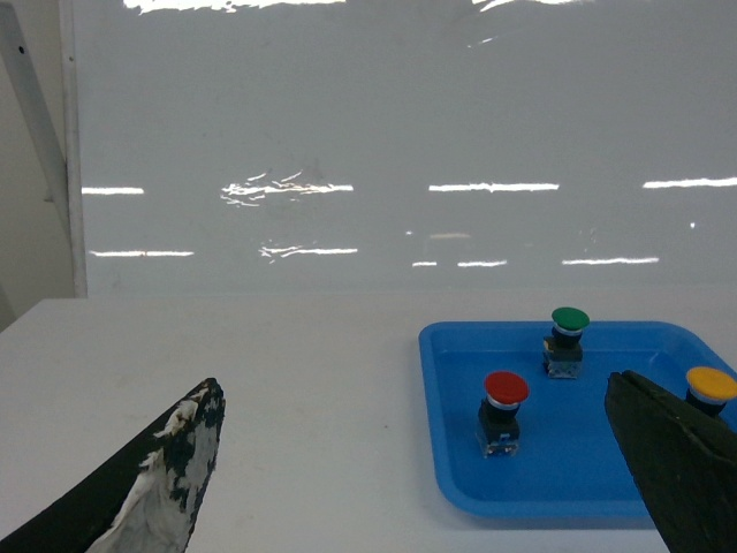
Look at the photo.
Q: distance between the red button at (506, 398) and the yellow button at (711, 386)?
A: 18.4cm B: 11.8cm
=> A
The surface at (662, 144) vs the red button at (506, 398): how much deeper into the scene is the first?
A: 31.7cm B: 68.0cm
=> A
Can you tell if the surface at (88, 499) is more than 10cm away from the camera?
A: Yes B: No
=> B
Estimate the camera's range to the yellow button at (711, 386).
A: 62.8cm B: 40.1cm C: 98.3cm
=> B
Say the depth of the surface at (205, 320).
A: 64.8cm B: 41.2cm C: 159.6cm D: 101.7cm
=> A
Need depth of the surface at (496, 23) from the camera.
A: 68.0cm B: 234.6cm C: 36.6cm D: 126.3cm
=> A
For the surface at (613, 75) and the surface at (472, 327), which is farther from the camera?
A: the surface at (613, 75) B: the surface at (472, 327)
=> A
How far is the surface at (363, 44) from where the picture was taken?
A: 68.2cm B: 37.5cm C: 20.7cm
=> A
